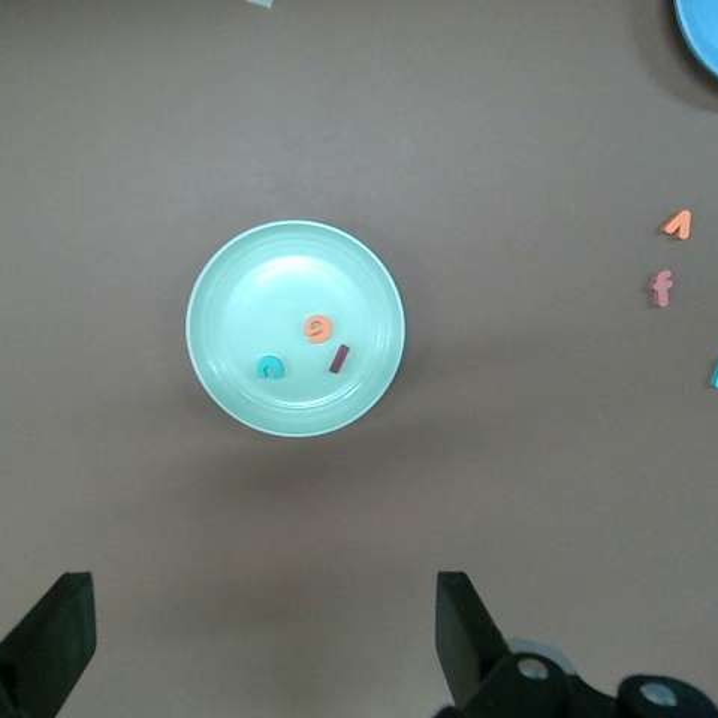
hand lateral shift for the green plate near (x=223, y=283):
left: 6.4cm
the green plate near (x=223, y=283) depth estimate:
53.0cm
